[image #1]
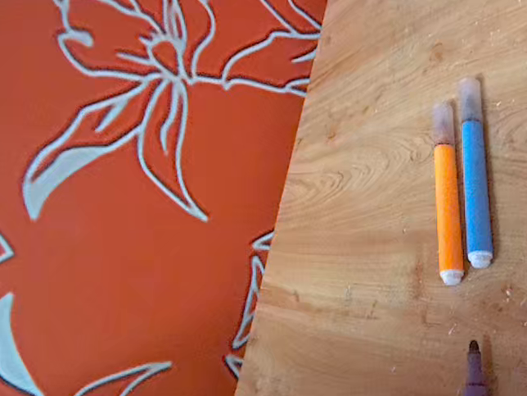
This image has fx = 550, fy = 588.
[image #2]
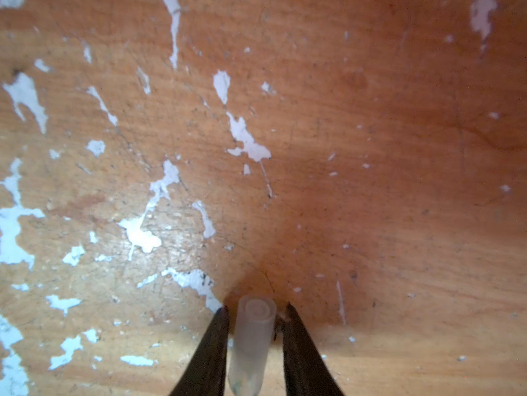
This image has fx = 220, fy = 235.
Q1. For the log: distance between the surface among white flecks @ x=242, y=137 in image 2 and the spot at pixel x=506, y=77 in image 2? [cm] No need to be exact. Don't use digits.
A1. ten centimetres

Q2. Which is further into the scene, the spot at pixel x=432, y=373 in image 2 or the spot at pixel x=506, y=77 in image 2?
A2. the spot at pixel x=432, y=373 in image 2

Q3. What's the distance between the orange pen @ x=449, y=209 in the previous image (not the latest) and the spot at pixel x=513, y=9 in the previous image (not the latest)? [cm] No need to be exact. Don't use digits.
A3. fourteen centimetres

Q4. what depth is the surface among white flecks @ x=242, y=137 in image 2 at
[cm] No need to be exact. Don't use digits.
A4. eight centimetres

